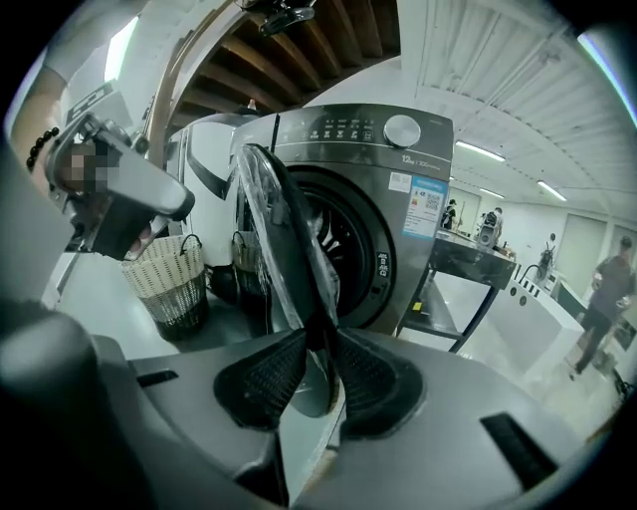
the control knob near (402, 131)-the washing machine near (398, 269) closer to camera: the control knob
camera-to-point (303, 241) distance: 105 mm
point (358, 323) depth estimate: 385 mm
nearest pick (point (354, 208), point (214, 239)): point (354, 208)
